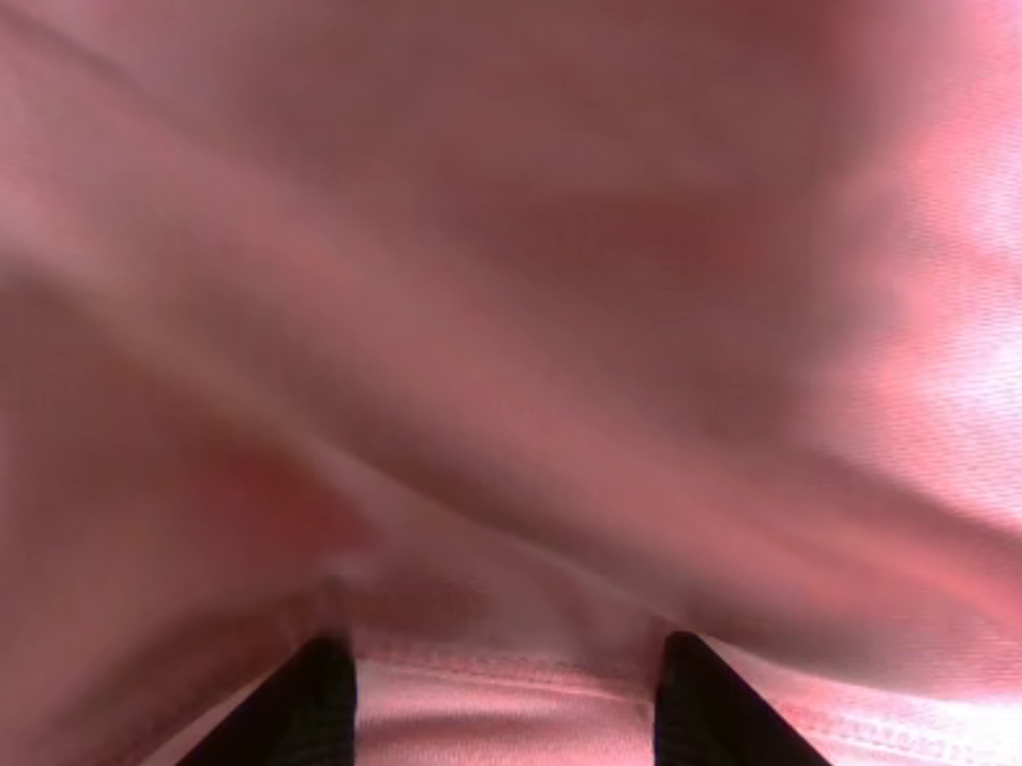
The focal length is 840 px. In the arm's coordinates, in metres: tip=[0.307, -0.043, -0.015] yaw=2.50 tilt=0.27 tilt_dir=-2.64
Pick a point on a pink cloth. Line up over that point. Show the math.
Pink cloth: pixel (505, 288)
Where the gripper would land: (477, 671)
Offset right in the picture: about 0.002 m
Offset up in the picture: about 0.044 m
Picture right, in the arm's axes = (cos(yaw), sin(yaw)) = (cos(2.50), sin(2.50)) = (-0.801, 0.598)
Picture up, in the arm's axes = (-sin(yaw), cos(yaw)) = (-0.598, -0.801)
Move = offset right * picture right + offset up * picture up = 0.002 * (-0.801, 0.598) + 0.044 * (-0.598, -0.801) = (-0.028, -0.034) m
Target = tip + move = (0.307, -0.043) + (-0.028, -0.034) = (0.279, -0.077) m
Length of the move = sqrt((-0.028)^2 + (-0.034)^2) = 0.044 m
Lined up already (within 0.02 m)? 0.044 >= 0.02, so no
